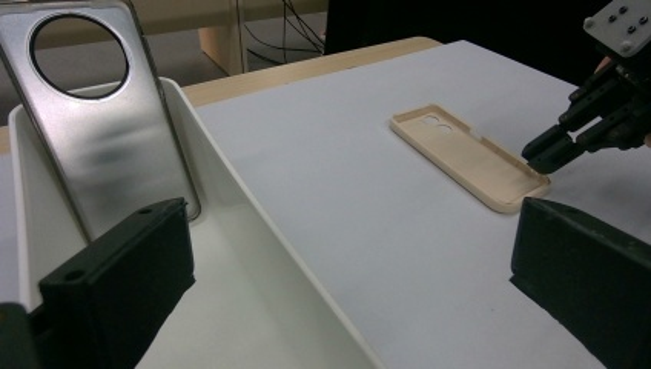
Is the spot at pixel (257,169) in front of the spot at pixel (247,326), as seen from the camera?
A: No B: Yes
A: No
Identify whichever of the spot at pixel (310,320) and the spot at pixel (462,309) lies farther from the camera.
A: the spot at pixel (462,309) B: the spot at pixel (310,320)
A: the spot at pixel (462,309)
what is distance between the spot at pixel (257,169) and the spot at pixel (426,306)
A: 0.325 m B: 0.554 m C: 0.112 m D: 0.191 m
D: 0.191 m
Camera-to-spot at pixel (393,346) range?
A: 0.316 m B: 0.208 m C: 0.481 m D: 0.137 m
B: 0.208 m
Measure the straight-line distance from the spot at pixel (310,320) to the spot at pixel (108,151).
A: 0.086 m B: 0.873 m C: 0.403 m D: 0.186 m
D: 0.186 m
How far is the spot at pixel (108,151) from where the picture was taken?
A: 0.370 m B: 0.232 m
B: 0.232 m
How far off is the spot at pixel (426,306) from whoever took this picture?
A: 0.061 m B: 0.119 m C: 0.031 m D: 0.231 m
D: 0.231 m
